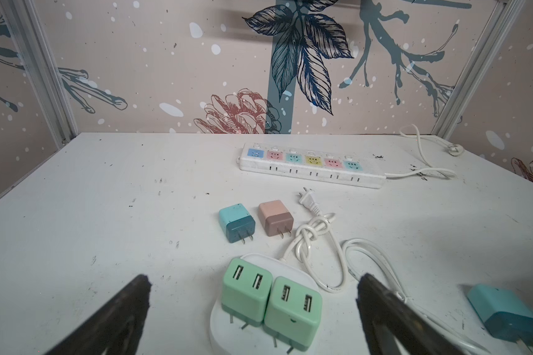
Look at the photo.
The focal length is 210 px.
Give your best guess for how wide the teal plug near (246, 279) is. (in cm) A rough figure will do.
I'd say 4 cm.
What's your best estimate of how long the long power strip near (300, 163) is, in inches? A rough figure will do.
It's about 12 in long.
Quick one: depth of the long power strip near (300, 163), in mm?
Somewhere near 439 mm.
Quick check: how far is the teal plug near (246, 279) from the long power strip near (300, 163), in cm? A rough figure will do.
About 30 cm, straight-line.
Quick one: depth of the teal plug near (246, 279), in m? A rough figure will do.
Estimated at 0.18 m.
